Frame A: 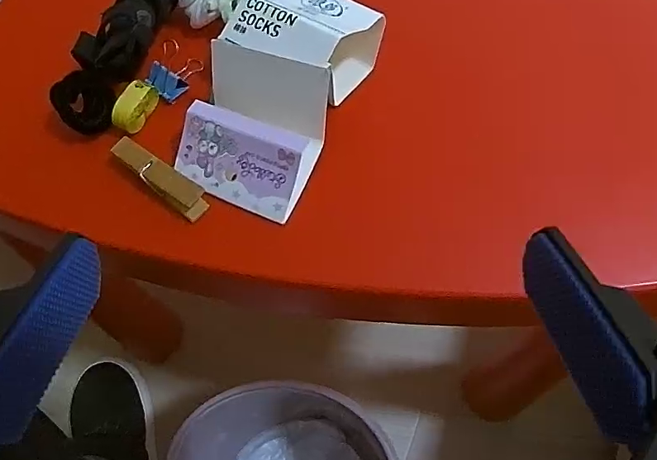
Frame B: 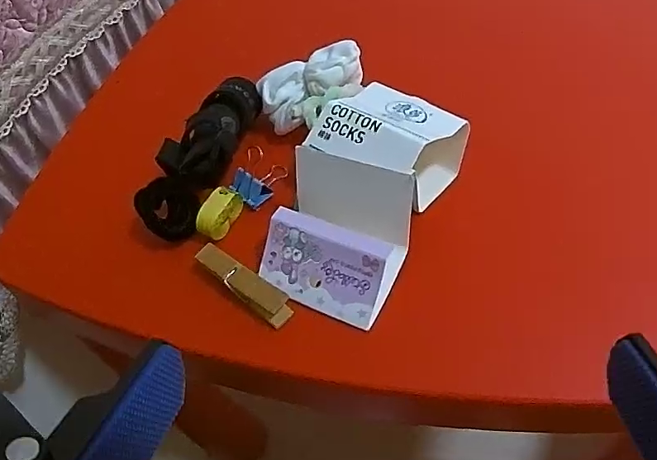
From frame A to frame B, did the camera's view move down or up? up
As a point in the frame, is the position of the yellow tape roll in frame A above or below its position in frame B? above
